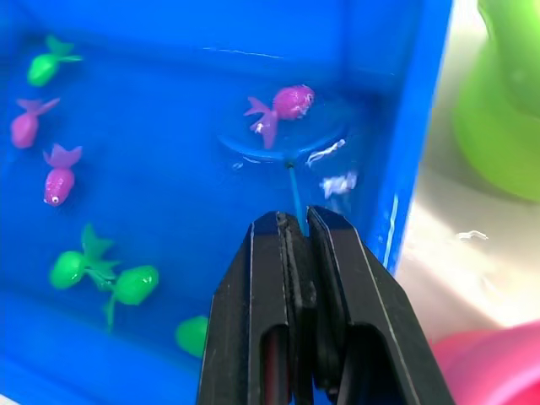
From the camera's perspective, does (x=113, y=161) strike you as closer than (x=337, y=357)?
No

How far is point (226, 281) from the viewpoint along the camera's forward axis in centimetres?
6.5

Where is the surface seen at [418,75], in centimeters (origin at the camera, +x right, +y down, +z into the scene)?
(5.3, -4.4, 11.7)

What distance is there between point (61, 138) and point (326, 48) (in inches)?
6.65

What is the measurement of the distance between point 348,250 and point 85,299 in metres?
0.16

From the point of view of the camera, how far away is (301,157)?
0.17 meters

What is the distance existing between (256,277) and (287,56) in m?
0.15

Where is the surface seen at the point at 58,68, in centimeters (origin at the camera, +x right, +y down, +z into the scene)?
(-14.5, -9.0, 22.4)

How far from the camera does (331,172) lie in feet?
0.55

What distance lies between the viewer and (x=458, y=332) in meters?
0.16

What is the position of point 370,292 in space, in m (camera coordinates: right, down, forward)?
(0.018, 0.017, 0.060)

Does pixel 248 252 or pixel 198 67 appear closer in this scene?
pixel 248 252

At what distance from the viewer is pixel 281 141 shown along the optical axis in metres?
0.18

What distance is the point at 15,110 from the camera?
219 mm

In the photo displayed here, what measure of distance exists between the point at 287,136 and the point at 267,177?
0.03 meters

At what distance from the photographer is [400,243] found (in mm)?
101

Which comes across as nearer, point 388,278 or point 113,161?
point 388,278

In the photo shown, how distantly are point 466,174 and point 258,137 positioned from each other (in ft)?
0.38

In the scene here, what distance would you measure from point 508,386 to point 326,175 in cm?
10.6

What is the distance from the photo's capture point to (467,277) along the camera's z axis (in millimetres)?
168

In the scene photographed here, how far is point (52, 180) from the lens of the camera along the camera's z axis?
0.18 meters
